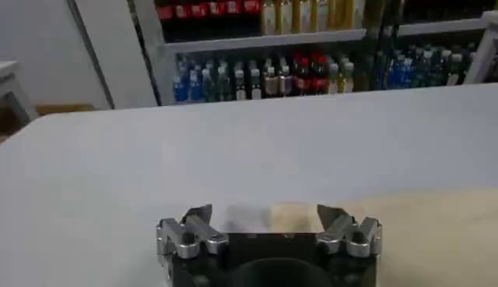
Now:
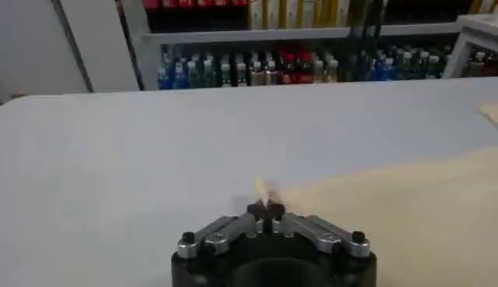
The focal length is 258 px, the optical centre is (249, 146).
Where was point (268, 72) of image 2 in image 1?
[282, 78]
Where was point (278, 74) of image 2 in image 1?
[292, 79]
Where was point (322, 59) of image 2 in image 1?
[337, 62]
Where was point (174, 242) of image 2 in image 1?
hidden
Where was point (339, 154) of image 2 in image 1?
[359, 171]
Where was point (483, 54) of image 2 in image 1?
out of view
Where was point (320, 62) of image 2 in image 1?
[336, 65]
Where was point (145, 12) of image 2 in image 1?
[159, 22]
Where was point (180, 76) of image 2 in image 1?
[195, 83]
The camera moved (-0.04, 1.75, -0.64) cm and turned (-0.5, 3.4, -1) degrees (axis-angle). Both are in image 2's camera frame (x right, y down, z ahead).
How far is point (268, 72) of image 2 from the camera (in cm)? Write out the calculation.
Match in image 1: (282, 78)
Lens distortion: small
Corrected for the turn = (282, 78) rotated by (0.5, -3.4, 1) degrees = (268, 76)
Shift in y = 76 - 72 = 4 px, too small to triangulate
Estimated depth ≈ 116.9 cm
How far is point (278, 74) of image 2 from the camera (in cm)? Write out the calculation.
Match in image 1: (292, 79)
Lens distortion: small
Corrected for the turn = (292, 79) rotated by (0.5, -3.4, 1) degrees = (278, 78)
Shift in y = 78 - 74 = 4 px, too small to triangulate
Estimated depth ≈ 118.5 cm
